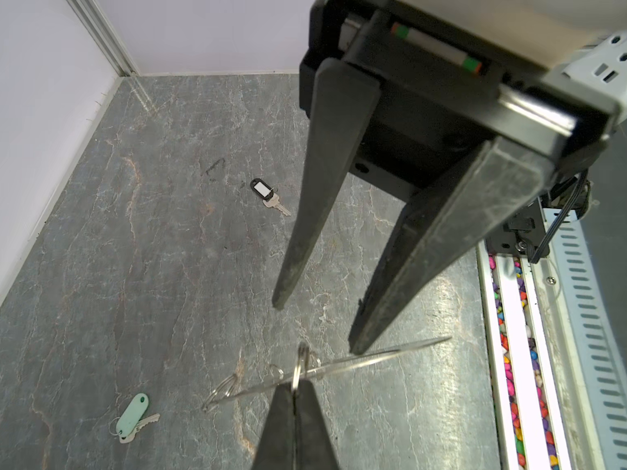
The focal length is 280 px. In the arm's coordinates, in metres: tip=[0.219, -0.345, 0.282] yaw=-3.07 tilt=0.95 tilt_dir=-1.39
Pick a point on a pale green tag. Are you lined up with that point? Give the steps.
Pale green tag: at (132, 416)
Spot straight below the gripper: (322, 395)
Error right in the picture: about -0.242 m
Error up in the picture: about -0.021 m
Picture right, in the arm's axes = (cos(yaw), sin(yaw)) = (cos(-3.07), sin(-3.07)) = (-0.997, -0.072)
Picture up, in the arm's axes = (-sin(yaw), cos(yaw)) = (0.072, -0.997)
Move = error right * picture right + error up * picture up = -0.242 * (-0.997, -0.072) + (-0.021) * (0.072, -0.997) = (0.240, 0.038) m
Goal = tip + move = (0.219, -0.345) + (0.240, 0.038) = (0.459, -0.307) m
Distance to move = sqrt(0.240^2 + 0.038^2) = 0.243 m
Lined up (within 0.02 m)? 0.243 >= 0.02, so no
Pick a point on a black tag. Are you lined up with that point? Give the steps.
Black tag: at (265, 193)
Spot straight below the gripper: (322, 395)
Error right in the picture: about -0.077 m
Error up in the picture: about 0.281 m
Picture right, in the arm's axes = (cos(yaw), sin(yaw)) = (cos(-3.07), sin(-3.07)) = (-0.997, -0.072)
Picture up, in the arm's axes = (-sin(yaw), cos(yaw)) = (0.072, -0.997)
Move = error right * picture right + error up * picture up = -0.077 * (-0.997, -0.072) + 0.281 * (0.072, -0.997) = (0.097, -0.275) m
Goal = tip + move = (0.219, -0.345) + (0.097, -0.275) = (0.316, -0.620) m
Distance to move = sqrt(0.097^2 + (-0.275)^2) = 0.292 m
Lined up (within 0.02 m)? 0.292 >= 0.02, so no
